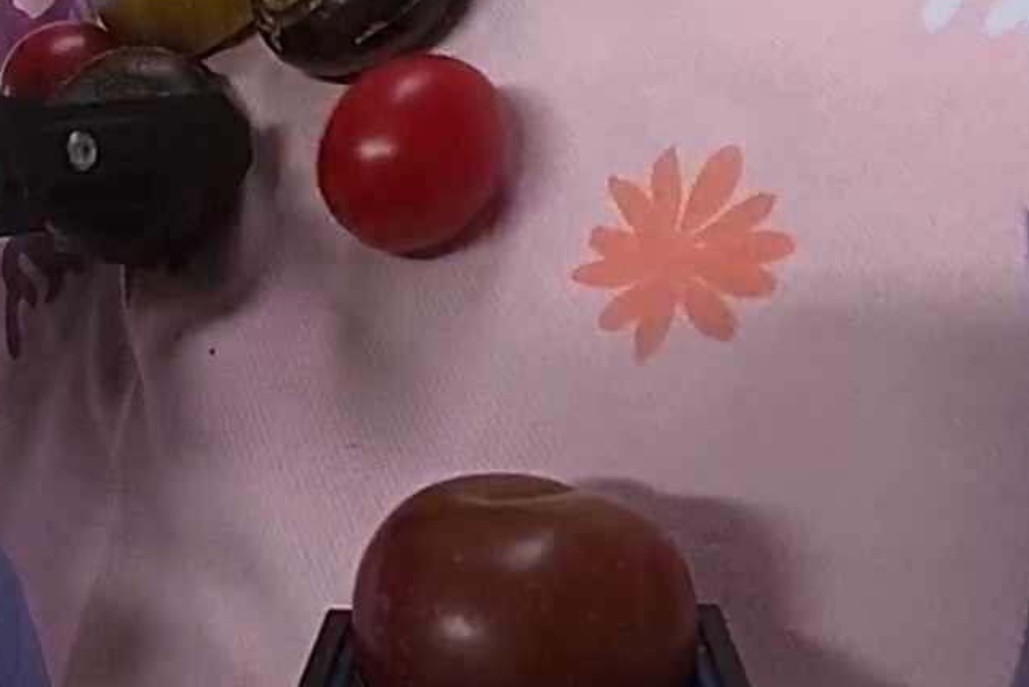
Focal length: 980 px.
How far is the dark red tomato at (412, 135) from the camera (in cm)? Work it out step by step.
Real span ≈ 3.0 cm
Endpoints: (412, 56), (412, 253)
Span in pixels = 253 - 56 = 197 px
Depth = focal length × real span / span in pixels = 980 × 3.0 / 197 = 14.9 cm
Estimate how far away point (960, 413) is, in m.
0.118
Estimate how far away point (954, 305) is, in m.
0.121
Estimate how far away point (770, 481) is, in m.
0.126
